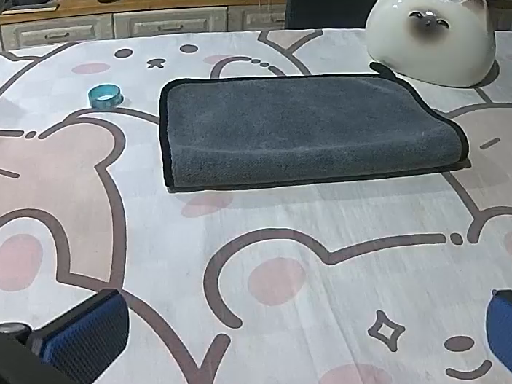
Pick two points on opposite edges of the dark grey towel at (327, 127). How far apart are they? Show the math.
Physical span ≈ 29.7 cm
Edge pixels: (160, 136), (451, 122)
Span in pixels = sqrt((451 - 160)^2 + (136 - 122)^2) = 291 px
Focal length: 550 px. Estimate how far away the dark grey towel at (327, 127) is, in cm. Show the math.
Depth = focal length * physical span / span in pixels = 550 * 29.7 / 291 = 56.1 cm
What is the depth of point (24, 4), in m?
2.004
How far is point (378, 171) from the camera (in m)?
0.515
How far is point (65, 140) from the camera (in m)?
0.520
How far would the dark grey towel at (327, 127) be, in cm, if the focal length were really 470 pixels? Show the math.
Depth = focal length * physical span / span in pixels = 470 * 29.7 / 291 = 48.0 cm
